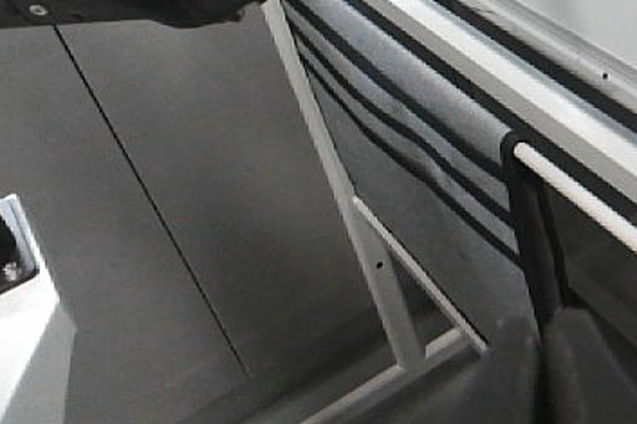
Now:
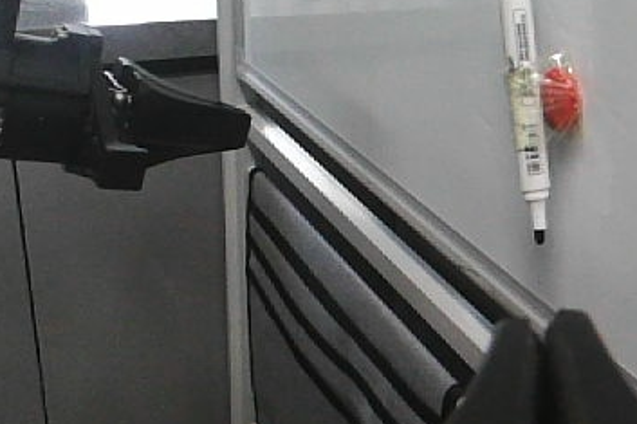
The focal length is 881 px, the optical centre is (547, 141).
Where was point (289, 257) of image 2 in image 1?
[327, 34]
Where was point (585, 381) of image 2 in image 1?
on the gripper
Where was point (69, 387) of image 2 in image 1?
[177, 196]
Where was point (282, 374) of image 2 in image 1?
[360, 149]
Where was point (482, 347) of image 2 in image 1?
[520, 90]
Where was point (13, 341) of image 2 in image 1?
[108, 166]
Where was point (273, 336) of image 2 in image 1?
[339, 115]
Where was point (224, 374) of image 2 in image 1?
[318, 157]
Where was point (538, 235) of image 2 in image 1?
out of view
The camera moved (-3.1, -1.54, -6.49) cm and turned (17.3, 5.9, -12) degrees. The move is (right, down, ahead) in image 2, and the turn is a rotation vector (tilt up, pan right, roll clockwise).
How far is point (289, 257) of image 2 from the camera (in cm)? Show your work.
Same point in image 1: (327, 34)
Lens distortion: small
Without the rotation = (327, 34) rotated by (-17.3, -5.9, 12) degrees = (227, 246)
Disparity in x = 227 - 289 = -62 px
Pixels from centre = 227 - 547 = -320 px
Depth = (focal length × move right - pixels from centre × move ahead) / disparity = (881 × (-3.1) - (-320) × (-6.49)) / (-62) = (-2731.1 - 2076.8) / (-62) = -4807.9 / (-62) = 77.5 cm
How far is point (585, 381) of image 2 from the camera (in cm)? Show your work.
Same point in image 1: it moves with the camera, so can't triangulate
Depth ≈ 9.3 cm
